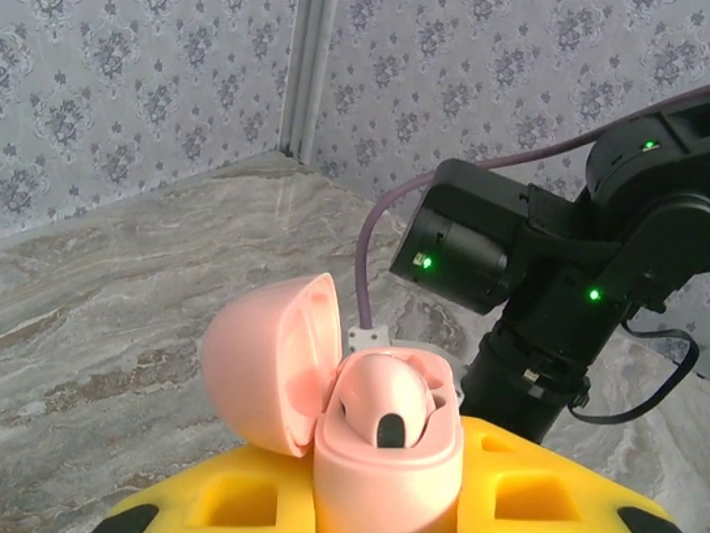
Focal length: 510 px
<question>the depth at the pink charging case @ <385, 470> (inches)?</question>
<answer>2.2 inches.</answer>
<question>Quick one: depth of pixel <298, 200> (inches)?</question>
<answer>About 27.6 inches from the camera.</answer>
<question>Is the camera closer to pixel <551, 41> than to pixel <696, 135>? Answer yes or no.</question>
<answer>no</answer>
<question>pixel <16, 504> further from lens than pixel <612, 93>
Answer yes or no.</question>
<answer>no</answer>
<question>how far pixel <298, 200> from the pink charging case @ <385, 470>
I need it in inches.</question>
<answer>I get 26.0 inches.</answer>
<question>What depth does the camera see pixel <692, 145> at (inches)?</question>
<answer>Approximately 7.5 inches.</answer>
